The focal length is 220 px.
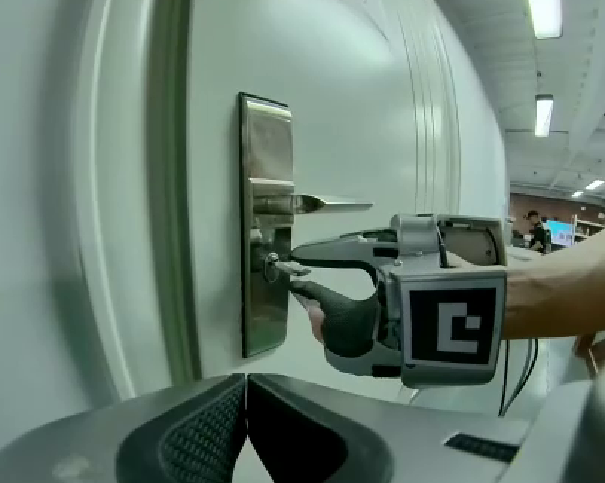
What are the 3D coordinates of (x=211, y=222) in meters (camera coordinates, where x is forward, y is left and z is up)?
(0.218, 0.092, 0.021)

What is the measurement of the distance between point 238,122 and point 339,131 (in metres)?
0.176

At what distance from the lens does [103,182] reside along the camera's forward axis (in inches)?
6.01

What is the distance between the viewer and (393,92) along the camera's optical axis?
0.462 m

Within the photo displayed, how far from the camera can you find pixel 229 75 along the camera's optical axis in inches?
8.31

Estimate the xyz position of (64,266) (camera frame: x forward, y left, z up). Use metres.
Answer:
(0.138, 0.225, -0.019)

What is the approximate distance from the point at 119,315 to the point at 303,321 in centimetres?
26.1

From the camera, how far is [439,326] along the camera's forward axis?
110 mm

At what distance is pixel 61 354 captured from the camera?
134 mm

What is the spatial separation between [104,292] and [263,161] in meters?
0.219

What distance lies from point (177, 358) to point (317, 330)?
0.184 meters

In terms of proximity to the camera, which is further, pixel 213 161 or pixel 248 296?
pixel 248 296

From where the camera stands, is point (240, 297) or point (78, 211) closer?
point (78, 211)

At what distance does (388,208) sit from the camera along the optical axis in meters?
0.480

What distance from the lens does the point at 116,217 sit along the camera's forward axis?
0.165 metres

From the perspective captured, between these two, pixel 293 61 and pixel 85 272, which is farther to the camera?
pixel 293 61

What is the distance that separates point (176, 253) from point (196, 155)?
4.09 inches

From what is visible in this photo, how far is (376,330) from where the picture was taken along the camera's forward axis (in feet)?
0.481

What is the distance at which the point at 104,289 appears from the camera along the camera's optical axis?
15.9 cm

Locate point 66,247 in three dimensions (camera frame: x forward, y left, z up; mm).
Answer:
(138, 219, 0)
